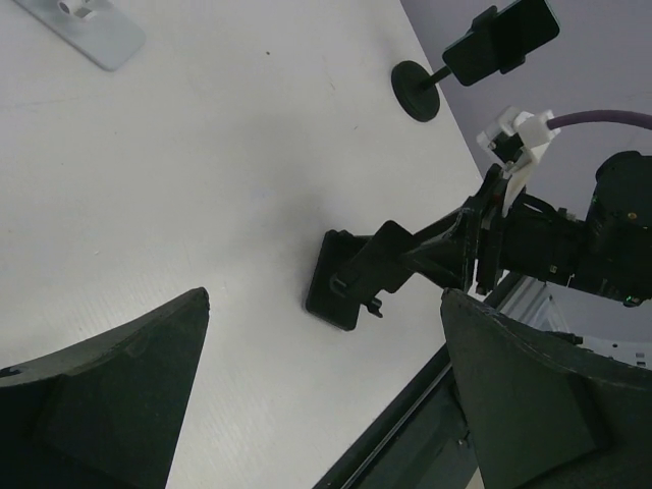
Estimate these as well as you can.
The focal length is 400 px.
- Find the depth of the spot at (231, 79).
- 47.3cm.
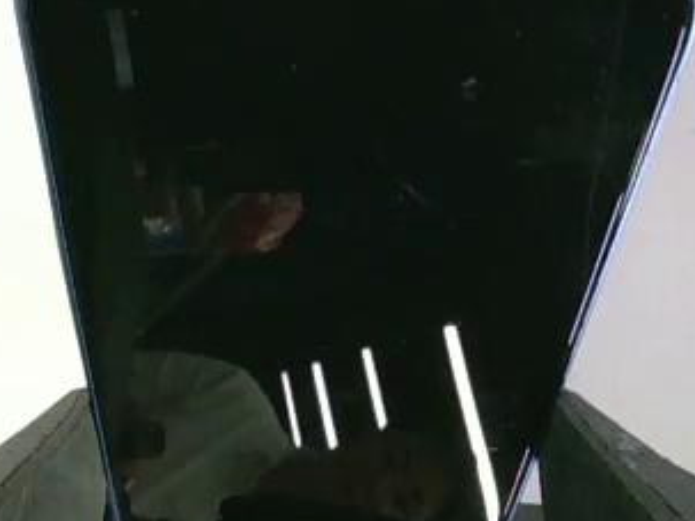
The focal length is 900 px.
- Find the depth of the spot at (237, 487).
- 14.8cm.
